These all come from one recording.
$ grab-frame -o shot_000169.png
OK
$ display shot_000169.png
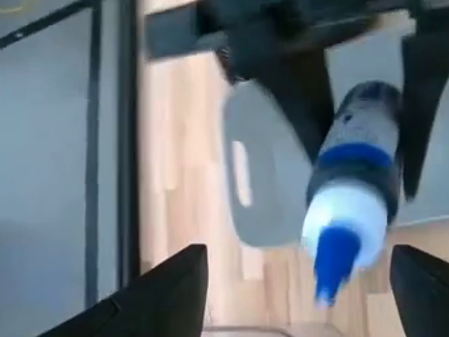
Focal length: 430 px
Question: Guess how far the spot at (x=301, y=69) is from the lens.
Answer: 7.0 inches

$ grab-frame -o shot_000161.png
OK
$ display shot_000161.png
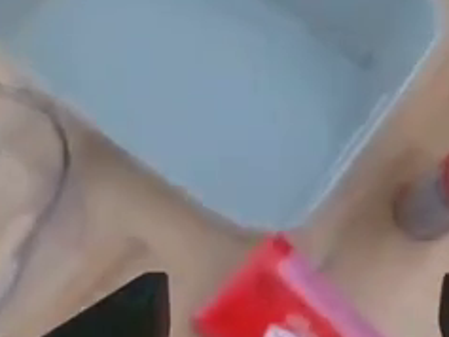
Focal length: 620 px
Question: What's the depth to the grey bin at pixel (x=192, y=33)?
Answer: 13.8 inches

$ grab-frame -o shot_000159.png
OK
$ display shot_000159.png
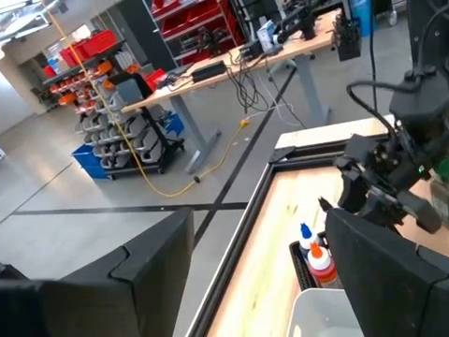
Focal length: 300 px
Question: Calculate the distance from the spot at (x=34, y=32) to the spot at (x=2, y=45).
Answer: 21.4 inches

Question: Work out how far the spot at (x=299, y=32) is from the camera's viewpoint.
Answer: 75.7 inches

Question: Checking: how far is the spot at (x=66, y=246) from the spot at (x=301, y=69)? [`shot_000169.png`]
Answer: 72.0 inches

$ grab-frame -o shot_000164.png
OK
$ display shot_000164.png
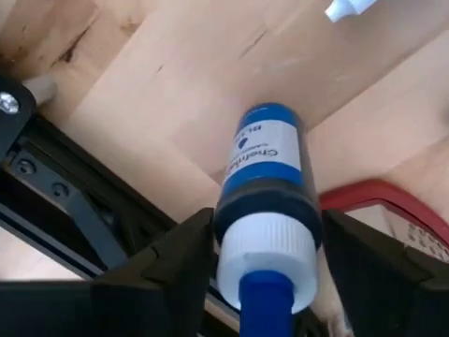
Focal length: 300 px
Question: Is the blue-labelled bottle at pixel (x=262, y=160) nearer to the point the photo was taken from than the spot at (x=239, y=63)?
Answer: yes

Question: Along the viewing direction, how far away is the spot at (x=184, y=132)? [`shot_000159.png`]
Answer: 141.6 inches

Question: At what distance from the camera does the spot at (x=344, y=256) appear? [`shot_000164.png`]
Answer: 3.3 inches

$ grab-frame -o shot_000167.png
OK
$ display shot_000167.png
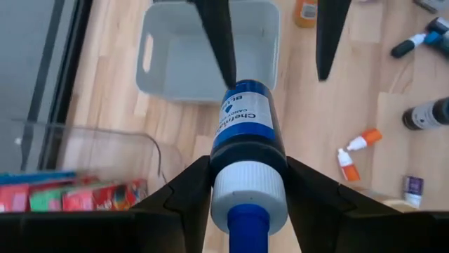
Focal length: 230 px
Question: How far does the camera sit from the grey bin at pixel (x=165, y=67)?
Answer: 15.5 inches

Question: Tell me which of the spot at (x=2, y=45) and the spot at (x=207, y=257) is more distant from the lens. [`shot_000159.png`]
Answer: the spot at (x=2, y=45)

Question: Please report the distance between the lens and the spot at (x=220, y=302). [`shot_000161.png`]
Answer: 7.7 inches

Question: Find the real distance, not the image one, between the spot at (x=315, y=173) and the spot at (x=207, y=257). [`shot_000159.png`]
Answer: 52.4 inches

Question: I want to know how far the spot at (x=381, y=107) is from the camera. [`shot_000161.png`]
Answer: 11.1 inches

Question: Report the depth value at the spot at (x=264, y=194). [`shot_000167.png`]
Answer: 3.0 inches

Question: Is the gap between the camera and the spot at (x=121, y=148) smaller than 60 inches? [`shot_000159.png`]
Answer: no

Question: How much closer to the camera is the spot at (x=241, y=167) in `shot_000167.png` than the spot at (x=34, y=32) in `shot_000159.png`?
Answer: 210.3 inches

